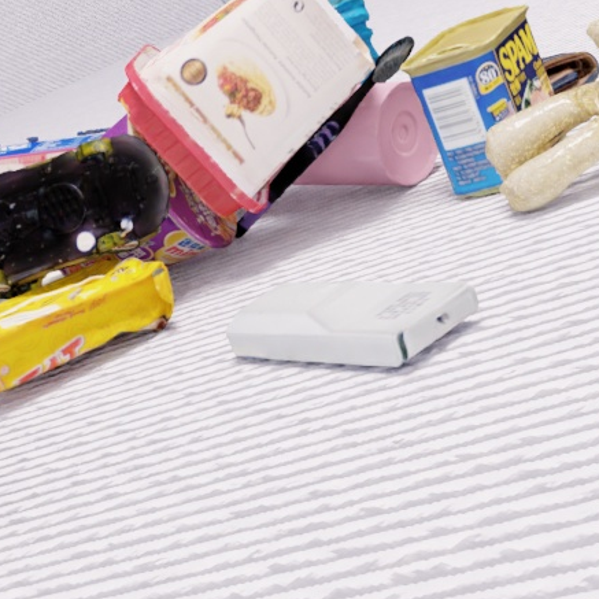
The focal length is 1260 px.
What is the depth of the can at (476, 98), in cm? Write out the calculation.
Endpoints: (434, 37), (497, 192)
Real size ≈ 9.6 cm
Size in the image = sqrt((497 - 434)^2 + (192 - 37)^2) = 167 px
Distance = focal length * real size / size in the image = 1260 * 9.6 / 167 = 72.4 cm
